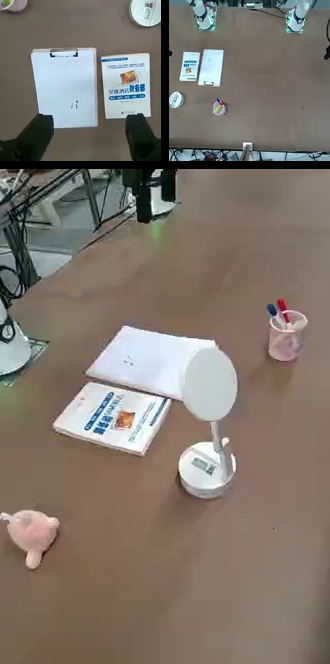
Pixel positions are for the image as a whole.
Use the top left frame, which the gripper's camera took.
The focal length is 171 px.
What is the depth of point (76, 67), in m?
0.603
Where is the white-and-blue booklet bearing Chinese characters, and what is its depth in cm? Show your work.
Position in the image: (126, 85)
Edge pixels: (103, 87), (150, 84)
Size in the image = √((150 - 103)² + (87 - 84)²) = 47 px
Physical size ≈ 17.1 cm
Distance from the camera = focal length · physical size / size in the image = 171 · 17.1 / 47 = 62.2 cm
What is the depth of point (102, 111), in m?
0.651
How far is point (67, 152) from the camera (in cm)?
68.7
